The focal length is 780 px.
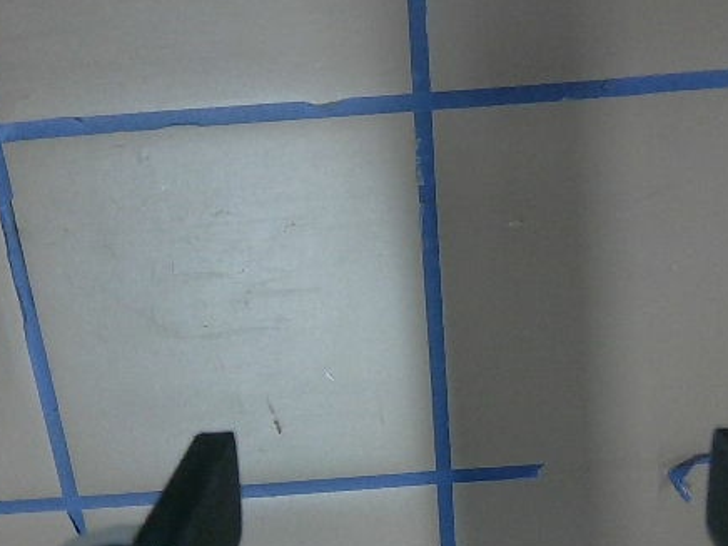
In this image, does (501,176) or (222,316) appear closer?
(501,176)

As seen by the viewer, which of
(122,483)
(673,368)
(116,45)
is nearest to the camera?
(116,45)

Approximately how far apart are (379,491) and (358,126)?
23.4cm

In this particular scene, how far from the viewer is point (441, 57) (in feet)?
1.37

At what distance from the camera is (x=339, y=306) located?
1.531 feet

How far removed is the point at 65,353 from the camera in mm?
484

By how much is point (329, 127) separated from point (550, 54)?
4.99 inches

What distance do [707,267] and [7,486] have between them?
455mm

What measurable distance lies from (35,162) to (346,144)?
0.569 feet

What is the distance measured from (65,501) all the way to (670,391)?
0.39 m

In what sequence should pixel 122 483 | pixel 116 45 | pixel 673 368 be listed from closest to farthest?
pixel 116 45
pixel 673 368
pixel 122 483

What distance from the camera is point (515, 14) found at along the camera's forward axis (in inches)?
16.13

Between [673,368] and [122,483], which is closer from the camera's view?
[673,368]

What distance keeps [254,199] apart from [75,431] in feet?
0.62

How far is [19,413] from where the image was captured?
498 mm

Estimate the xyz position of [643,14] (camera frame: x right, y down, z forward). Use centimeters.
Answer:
(14.9, -13.9, 40.6)

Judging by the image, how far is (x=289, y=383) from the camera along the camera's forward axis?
48.4cm

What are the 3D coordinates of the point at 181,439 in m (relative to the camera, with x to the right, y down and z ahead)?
(-0.114, 0.104, 0.499)

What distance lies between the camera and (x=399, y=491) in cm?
50.5

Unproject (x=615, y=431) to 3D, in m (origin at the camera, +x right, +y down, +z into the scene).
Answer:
(0.158, 0.100, 0.486)

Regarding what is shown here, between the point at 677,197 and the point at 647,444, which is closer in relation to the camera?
the point at 677,197

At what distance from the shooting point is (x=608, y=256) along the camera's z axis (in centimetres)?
45.0

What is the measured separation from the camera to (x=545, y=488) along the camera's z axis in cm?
50.1
